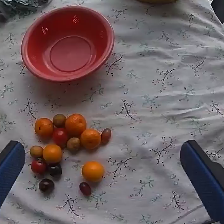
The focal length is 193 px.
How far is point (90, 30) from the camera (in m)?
0.433
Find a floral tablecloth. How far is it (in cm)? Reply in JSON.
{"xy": [164, 74], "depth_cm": 40.5}
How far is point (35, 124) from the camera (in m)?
0.344
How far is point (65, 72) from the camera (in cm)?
41.3
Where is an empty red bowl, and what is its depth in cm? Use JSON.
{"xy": [68, 44], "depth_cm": 44.1}
